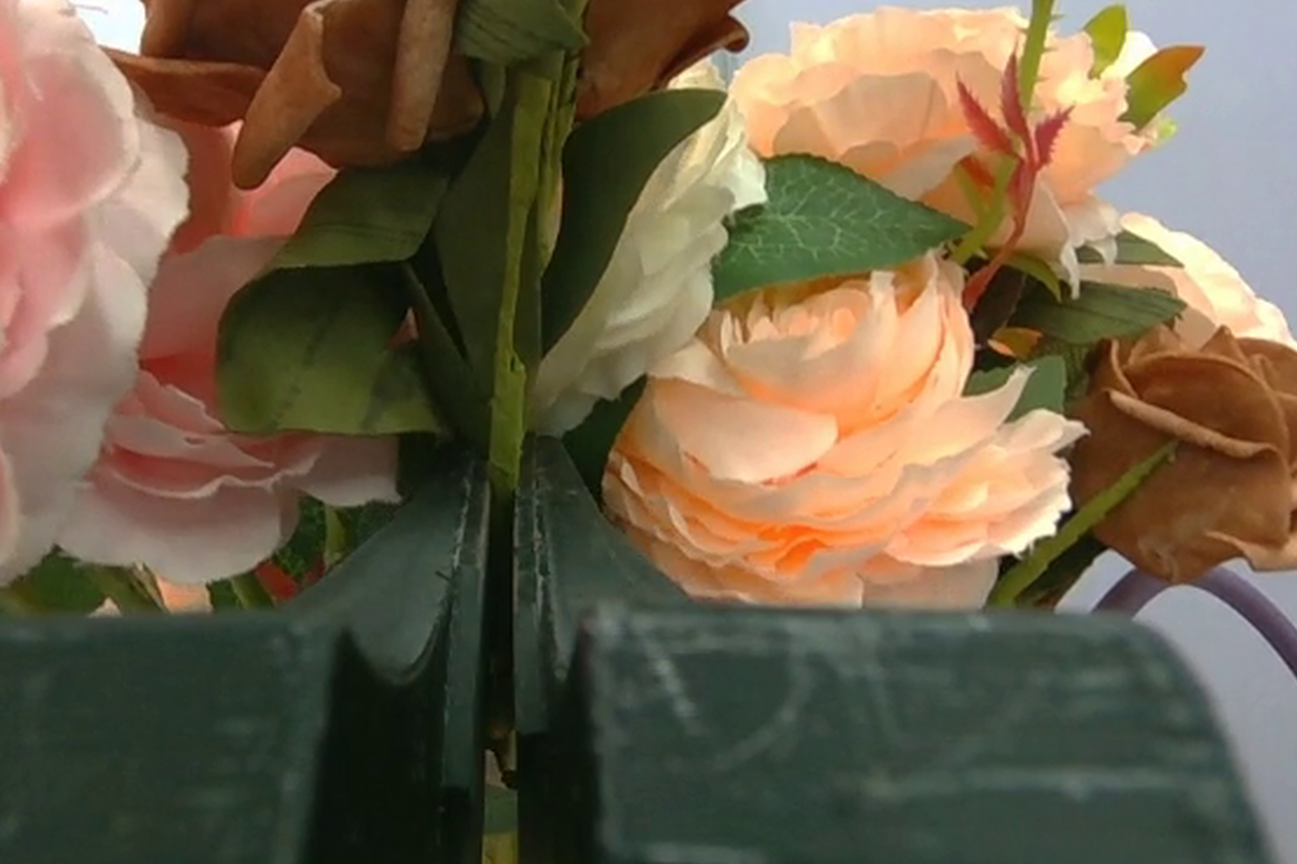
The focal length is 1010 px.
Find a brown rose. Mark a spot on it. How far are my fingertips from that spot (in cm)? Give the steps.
Where the fingertips would meet: at (497, 454), depth ≈ 14.9 cm
Brown rose: at (1232, 396), depth ≈ 15.6 cm
Forward = object depth − fingertip depth = 15.6 − 14.9 = 0.7 cm
Right of the fingertips ≈ 11.4 cm
Down from the fingertips ≈ -0.8 cm
Straight-line distance = √(forward² + right² + down²) = √(0.7² + 11.4² + (-0.8)²) = 11.4 cm
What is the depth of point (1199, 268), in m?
0.187
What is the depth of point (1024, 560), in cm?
16.6
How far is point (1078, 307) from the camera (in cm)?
17.1
